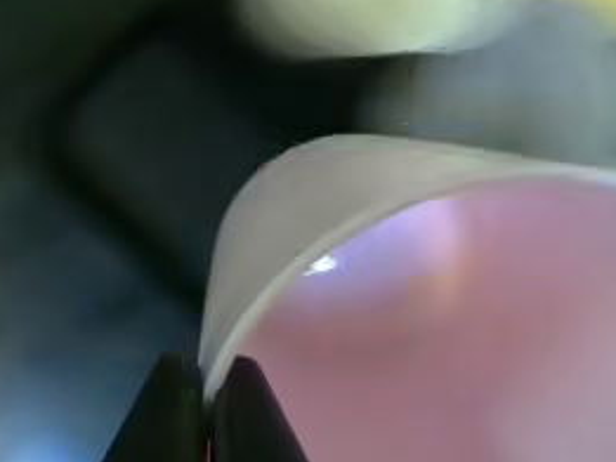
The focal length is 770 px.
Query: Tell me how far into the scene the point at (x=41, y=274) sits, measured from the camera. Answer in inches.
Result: About 12 inches.
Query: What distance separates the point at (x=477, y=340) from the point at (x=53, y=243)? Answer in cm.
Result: About 19 centimeters.
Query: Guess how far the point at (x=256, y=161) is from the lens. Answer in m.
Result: About 0.32 meters.
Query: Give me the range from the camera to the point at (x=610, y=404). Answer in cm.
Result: About 14 centimeters.
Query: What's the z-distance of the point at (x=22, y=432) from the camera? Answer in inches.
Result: About 12 inches.
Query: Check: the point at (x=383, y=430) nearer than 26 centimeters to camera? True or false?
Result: True.
